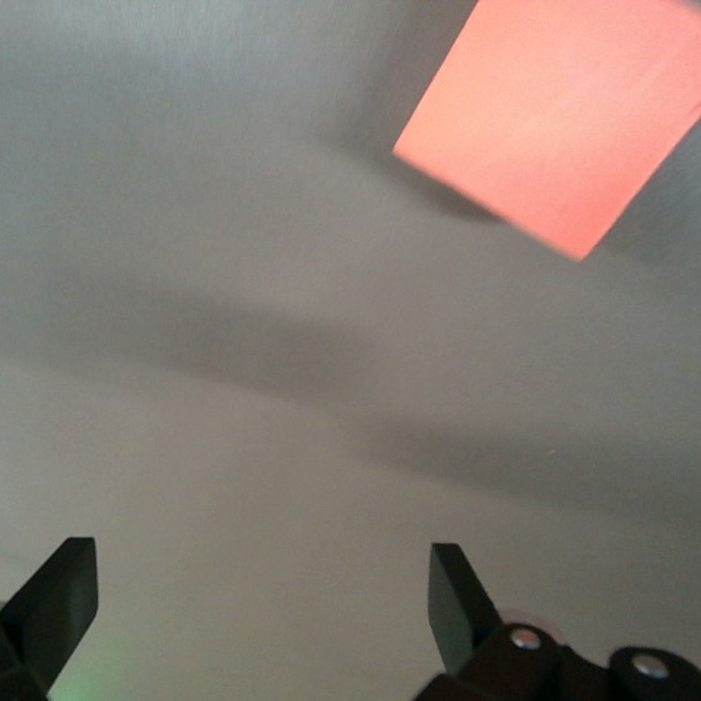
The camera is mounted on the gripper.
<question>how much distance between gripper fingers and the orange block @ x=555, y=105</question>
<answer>0.149 m</answer>
